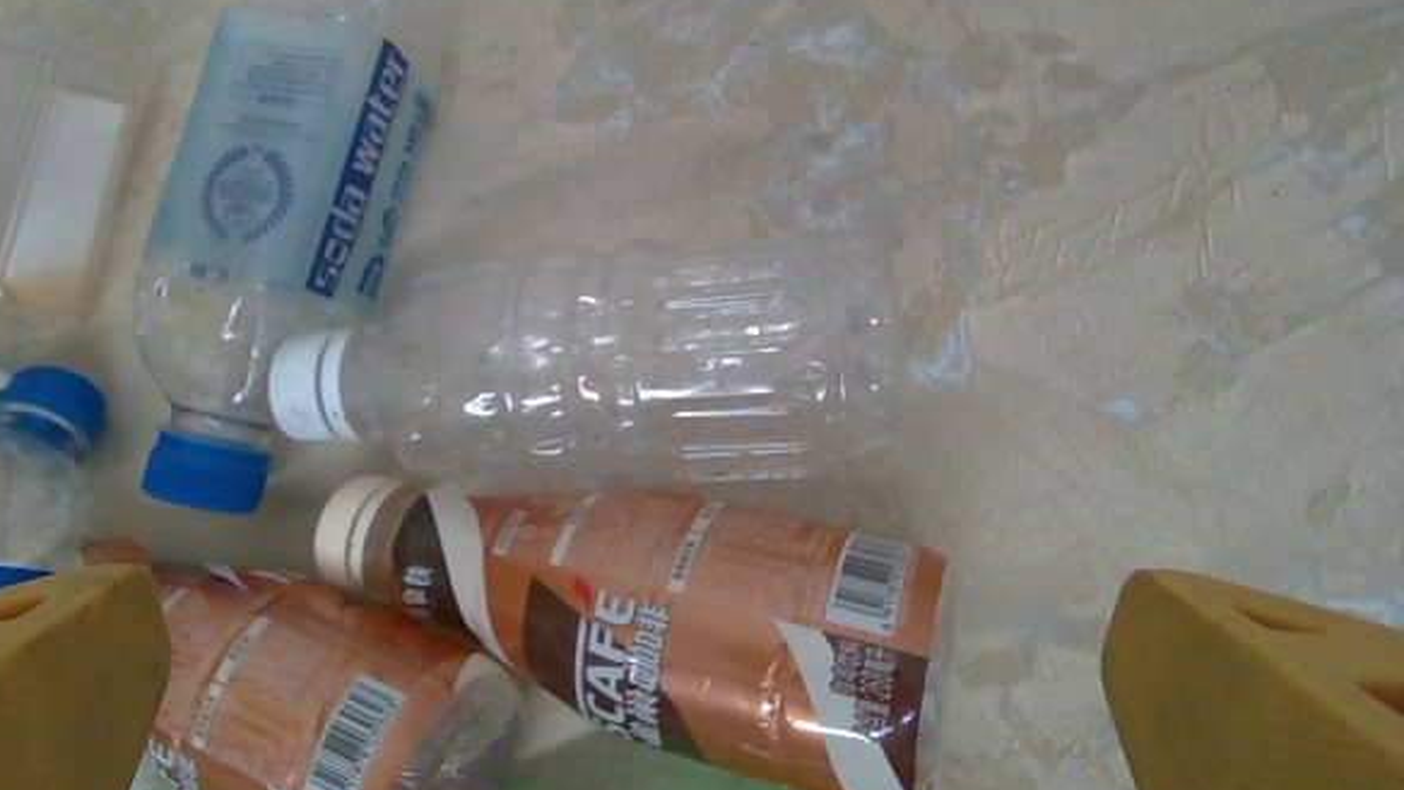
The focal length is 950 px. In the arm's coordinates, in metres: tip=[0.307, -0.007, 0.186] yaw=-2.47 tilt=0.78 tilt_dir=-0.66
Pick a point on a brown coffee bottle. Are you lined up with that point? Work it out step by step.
Brown coffee bottle: pixel (658, 641)
Going straight down, the gripper lands at: (759, 578)
Error right in the image: about -0.022 m
Error up in the image: about -0.013 m
Image right, in the arm's axes = (cos(yaw), sin(yaw)) = (cos(-2.47), sin(-2.47)) = (-0.783, -0.622)
Image up, in the arm's axes = (-sin(yaw), cos(yaw)) = (0.622, -0.783)
Move = error right * image right + error up * image up = -0.022 * (-0.783, -0.622) + (-0.013) * (0.622, -0.783) = (0.009, 0.024) m
Goal = tip + move = (0.307, -0.007) + (0.009, 0.024) = (0.316, 0.017) m
Distance to move = sqrt(0.009^2 + 0.024^2) = 0.026 m
Lined up (within 0.02 m)? 0.026 >= 0.02, so no
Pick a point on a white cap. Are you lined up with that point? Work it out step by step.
White cap: pixel (311, 386)
Going straight down, the gripper lands at: (759, 578)
Error right in the image: about -0.118 m
Error up in the image: about 0.046 m
Image right, in the arm's axes = (cos(yaw), sin(yaw)) = (cos(-2.47), sin(-2.47)) = (-0.783, -0.622)
Image up, in the arm's axes = (-sin(yaw), cos(yaw)) = (0.622, -0.783)
Move = error right * image right + error up * image up = -0.118 * (-0.783, -0.622) + 0.046 * (0.622, -0.783) = (0.121, 0.037) m
Goal = tip + move = (0.307, -0.007) + (0.121, 0.037) = (0.428, 0.030) m
Distance to move = sqrt(0.121^2 + 0.037^2) = 0.127 m
Lined up (within 0.02 m)? 0.127 >= 0.02, so no
